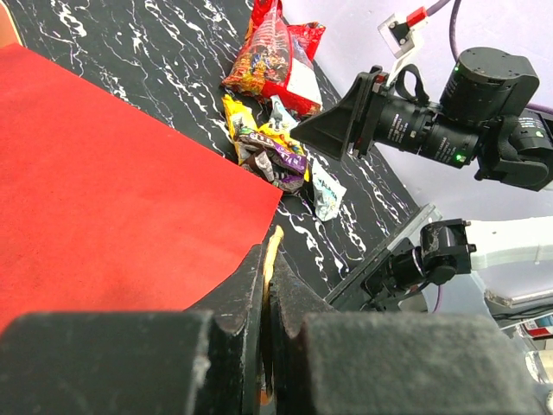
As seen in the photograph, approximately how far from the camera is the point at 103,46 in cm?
48.1

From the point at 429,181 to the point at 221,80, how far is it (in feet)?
1.747

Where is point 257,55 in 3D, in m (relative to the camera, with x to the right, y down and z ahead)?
(-0.021, -0.264, 0.577)

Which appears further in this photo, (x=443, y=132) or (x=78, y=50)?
(x=78, y=50)

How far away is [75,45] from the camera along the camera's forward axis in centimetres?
45.5

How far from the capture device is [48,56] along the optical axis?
424mm

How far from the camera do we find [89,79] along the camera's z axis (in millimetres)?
443

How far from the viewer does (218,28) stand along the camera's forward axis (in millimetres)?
662

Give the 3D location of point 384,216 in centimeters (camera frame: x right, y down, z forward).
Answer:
(23.5, 1.4, 69.5)

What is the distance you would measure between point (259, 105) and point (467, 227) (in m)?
0.403

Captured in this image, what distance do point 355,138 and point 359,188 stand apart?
0.300 metres

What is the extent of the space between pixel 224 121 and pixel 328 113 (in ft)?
0.710

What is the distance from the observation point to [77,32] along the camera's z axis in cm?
46.7

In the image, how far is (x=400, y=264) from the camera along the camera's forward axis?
586 millimetres

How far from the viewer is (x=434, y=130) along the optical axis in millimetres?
357

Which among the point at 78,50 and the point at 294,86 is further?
the point at 294,86

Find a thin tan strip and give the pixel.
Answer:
[273, 246]
